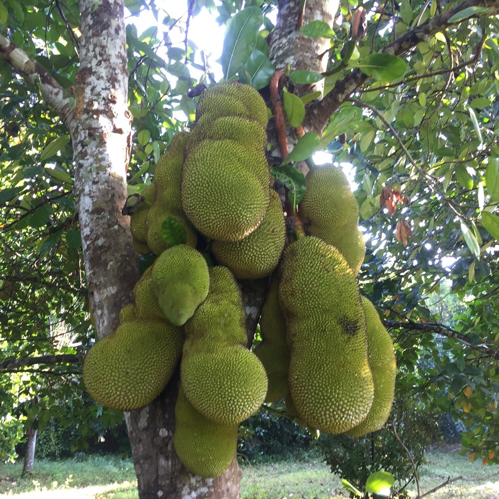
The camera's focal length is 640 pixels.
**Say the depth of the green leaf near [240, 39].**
Its depth is about 62.2 inches.

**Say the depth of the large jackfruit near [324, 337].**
Its depth is about 52.0 inches.

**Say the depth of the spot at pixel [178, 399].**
Its depth is about 50.2 inches.

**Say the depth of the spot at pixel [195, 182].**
Its depth is about 53.3 inches.

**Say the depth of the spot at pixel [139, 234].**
Its depth is about 57.6 inches.

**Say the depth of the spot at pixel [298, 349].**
Its depth is about 52.6 inches.

